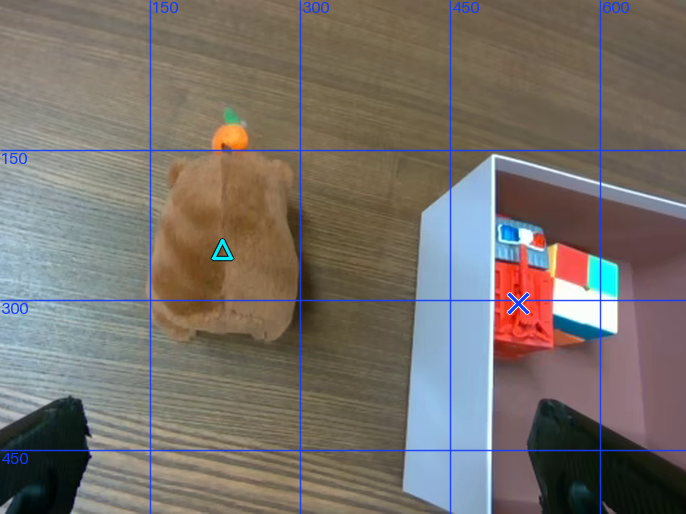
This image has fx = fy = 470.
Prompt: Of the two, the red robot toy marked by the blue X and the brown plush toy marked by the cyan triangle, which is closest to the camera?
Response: The brown plush toy is nearer the lens.

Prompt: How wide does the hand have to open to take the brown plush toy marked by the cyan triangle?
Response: The brown plush toy marked by the cyan triangle: about 2.7 inches.

